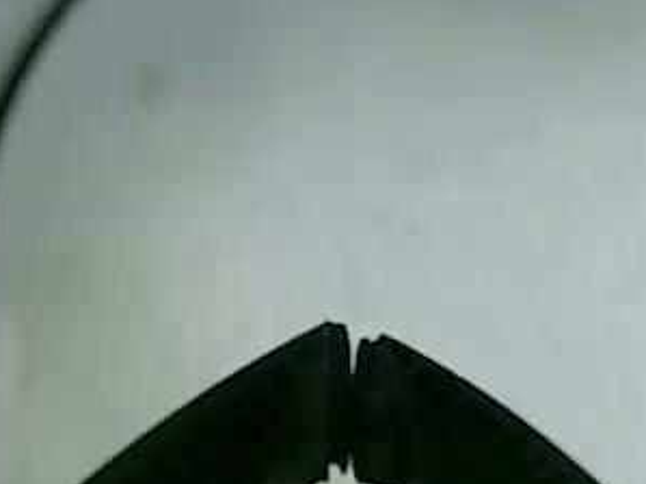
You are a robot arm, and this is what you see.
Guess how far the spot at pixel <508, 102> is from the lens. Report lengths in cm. 25.0 cm.
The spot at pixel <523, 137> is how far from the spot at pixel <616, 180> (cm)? 2.6 cm.
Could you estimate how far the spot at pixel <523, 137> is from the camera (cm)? 24.7 cm.
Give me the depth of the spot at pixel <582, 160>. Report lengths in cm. 24.5 cm.
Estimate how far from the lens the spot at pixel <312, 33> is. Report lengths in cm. 25.5 cm.
